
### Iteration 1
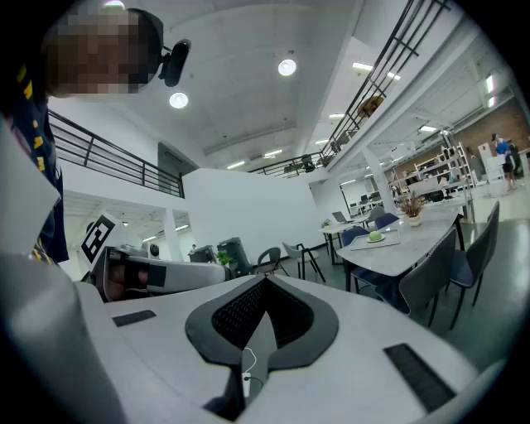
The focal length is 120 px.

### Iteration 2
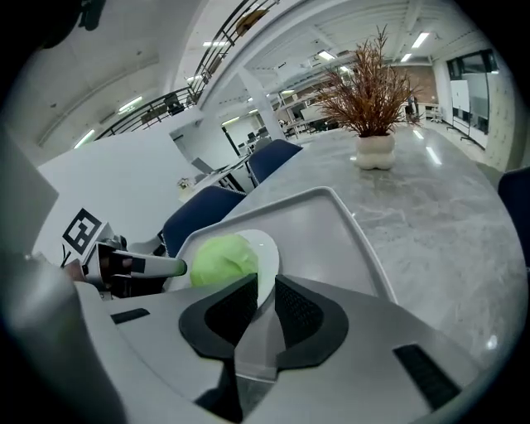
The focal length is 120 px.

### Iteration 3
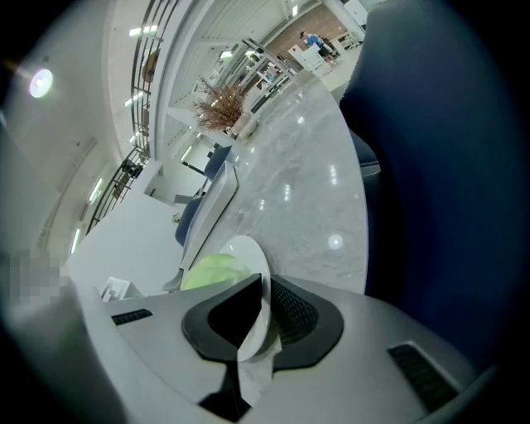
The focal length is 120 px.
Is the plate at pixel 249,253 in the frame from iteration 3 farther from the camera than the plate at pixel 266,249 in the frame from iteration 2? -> No.
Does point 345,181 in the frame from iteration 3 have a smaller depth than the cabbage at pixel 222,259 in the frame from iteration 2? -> Yes.
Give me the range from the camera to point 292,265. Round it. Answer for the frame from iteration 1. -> 3.1m.
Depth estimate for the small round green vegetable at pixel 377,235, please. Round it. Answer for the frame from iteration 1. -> 0.7m.
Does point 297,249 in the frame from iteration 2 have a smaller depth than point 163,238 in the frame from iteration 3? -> Yes.
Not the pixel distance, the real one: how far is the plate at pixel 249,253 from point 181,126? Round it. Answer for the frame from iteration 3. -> 6.1m.
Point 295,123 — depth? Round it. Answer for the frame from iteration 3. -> 0.2m.
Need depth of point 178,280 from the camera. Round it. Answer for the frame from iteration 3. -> 1.2m.
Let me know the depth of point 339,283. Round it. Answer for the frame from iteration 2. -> 0.1m.
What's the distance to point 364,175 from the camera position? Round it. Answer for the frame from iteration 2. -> 0.2m.
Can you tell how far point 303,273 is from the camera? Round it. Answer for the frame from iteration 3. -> 0.1m.
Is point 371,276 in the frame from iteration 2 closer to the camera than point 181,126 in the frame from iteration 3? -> Yes.
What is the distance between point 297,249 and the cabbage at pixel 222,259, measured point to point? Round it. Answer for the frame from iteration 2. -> 0.1m.
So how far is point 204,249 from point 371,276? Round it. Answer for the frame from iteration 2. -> 0.2m.
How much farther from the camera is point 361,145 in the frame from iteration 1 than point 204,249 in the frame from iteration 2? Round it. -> 2.6m.
